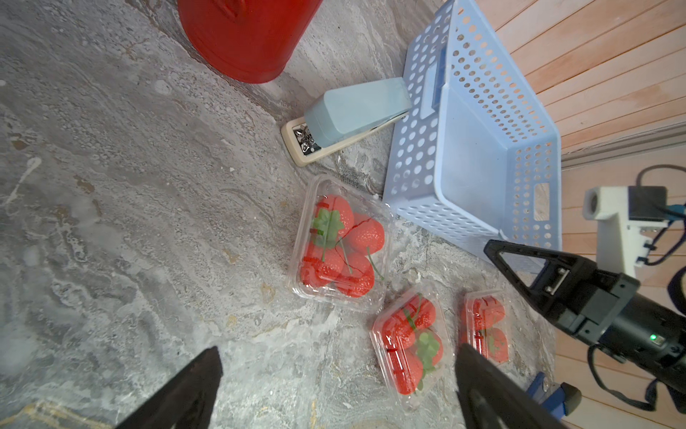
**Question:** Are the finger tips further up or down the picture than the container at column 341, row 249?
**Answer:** Down

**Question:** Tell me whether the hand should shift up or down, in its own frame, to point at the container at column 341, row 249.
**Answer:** Down

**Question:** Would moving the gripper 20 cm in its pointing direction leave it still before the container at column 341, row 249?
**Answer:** No

